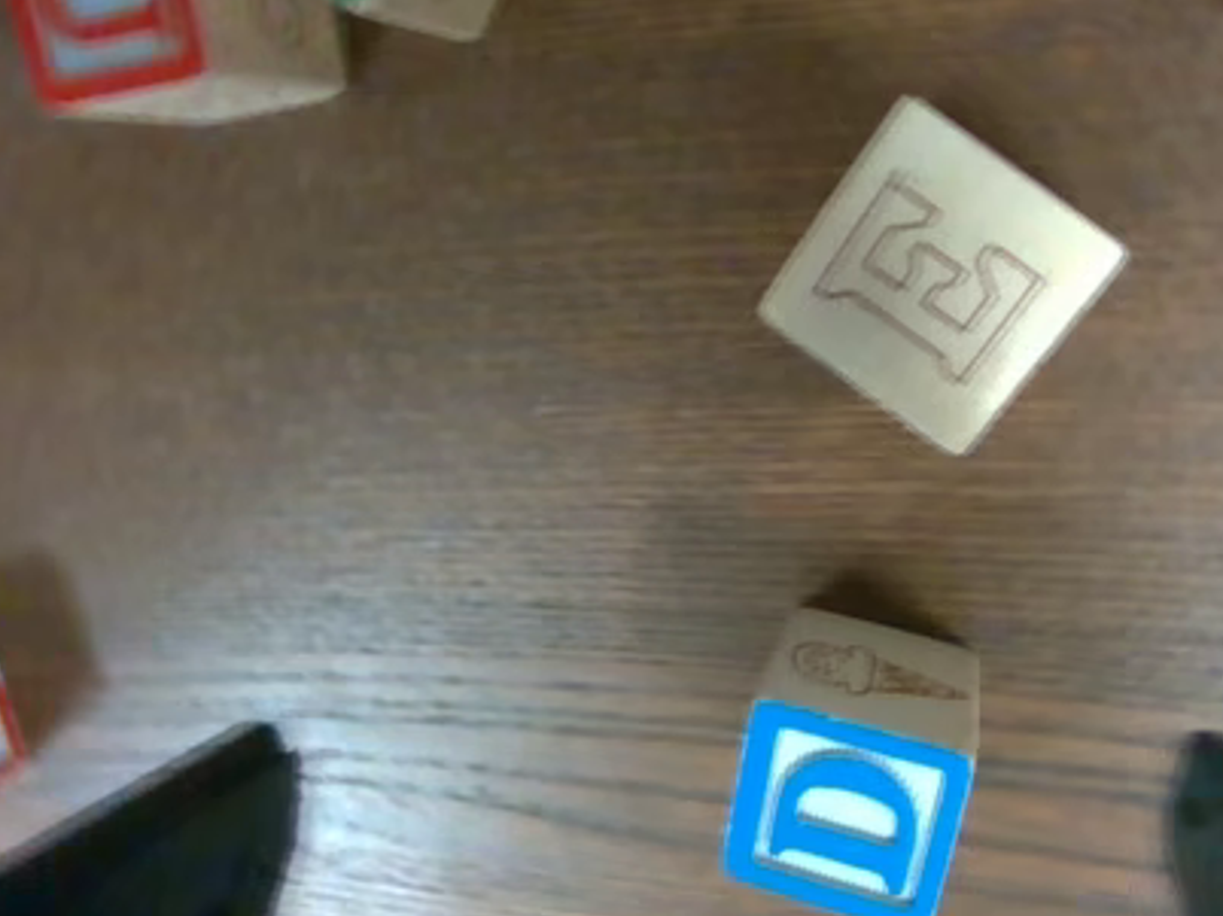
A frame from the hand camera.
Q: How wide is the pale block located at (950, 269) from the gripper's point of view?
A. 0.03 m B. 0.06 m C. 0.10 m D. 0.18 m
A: A
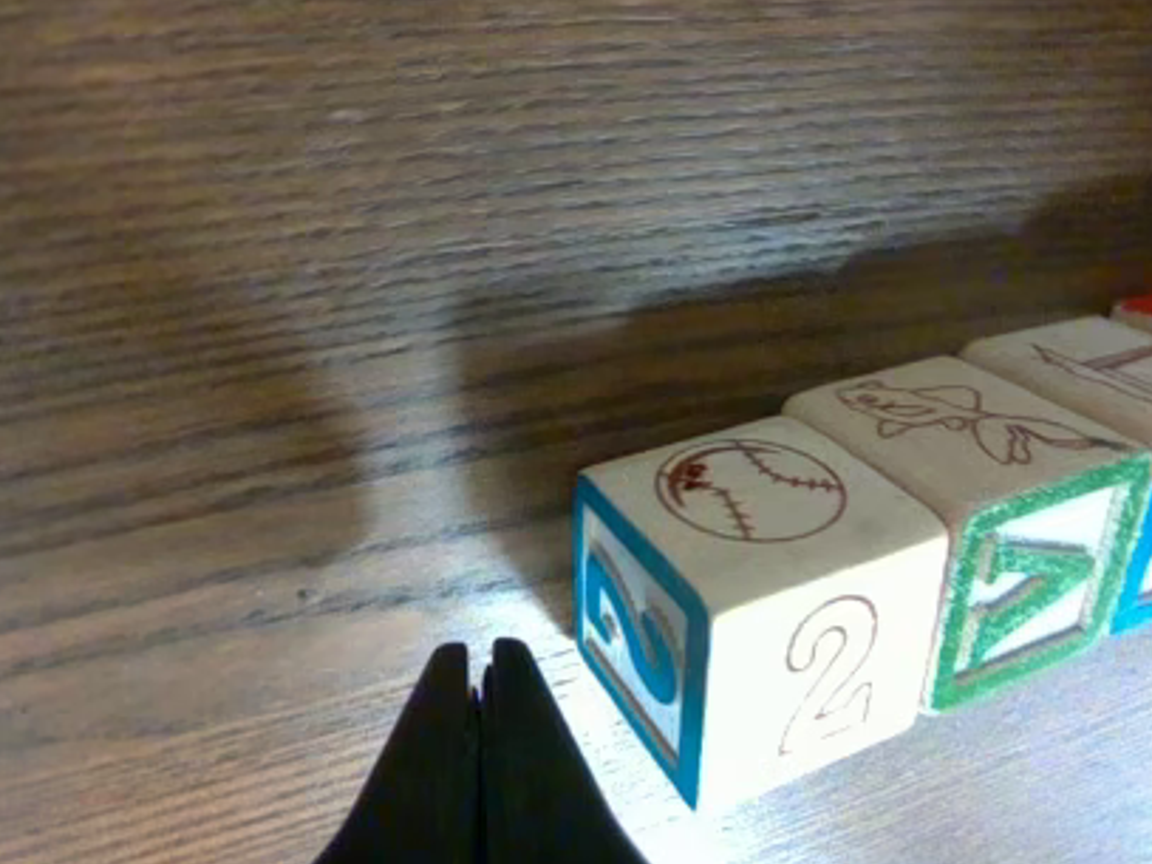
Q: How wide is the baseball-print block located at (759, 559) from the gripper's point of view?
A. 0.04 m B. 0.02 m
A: A
